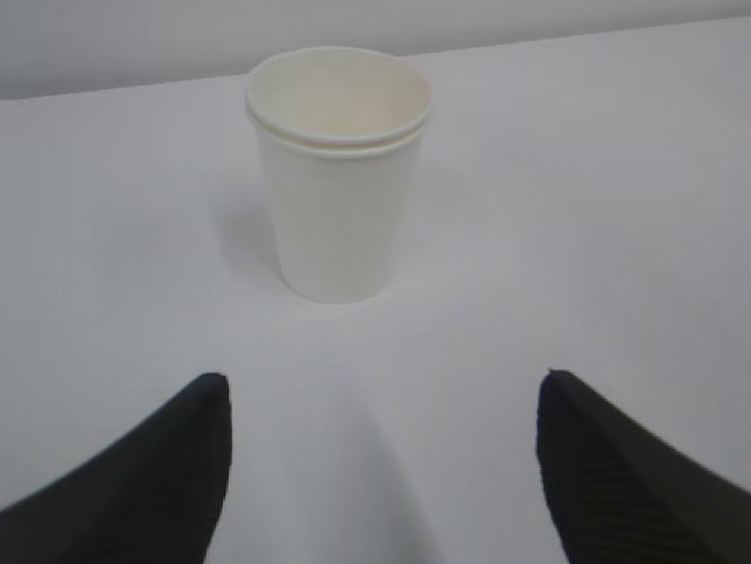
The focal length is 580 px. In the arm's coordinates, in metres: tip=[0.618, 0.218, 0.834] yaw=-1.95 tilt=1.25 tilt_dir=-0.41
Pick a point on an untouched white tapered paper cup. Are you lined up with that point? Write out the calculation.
Untouched white tapered paper cup: pixel (337, 178)
Where the gripper would land, going straight down: below the image
Gap right in the image ≈ -0.016 m
Gap up in the image ≈ 0.097 m
Image right, in the arm's axes = (cos(yaw), sin(yaw)) = (cos(-1.95), sin(-1.95)) = (-0.370, -0.929)
Image up, in the arm's axes = (-sin(yaw), cos(yaw)) = (0.929, -0.370)
Move = gap right × image right + gap up × image up = -0.016 × (-0.370, -0.929) + 0.097 × (0.929, -0.370) = (0.096, -0.021) m
Goal = tip + move = (0.618, 0.218) + (0.096, -0.021) = (0.714, 0.197) m
Length of the move = √(0.096² + (-0.021)²) = 0.098 m
Lined up (within 0.02 m)? 0.098 ≥ 0.02, so no
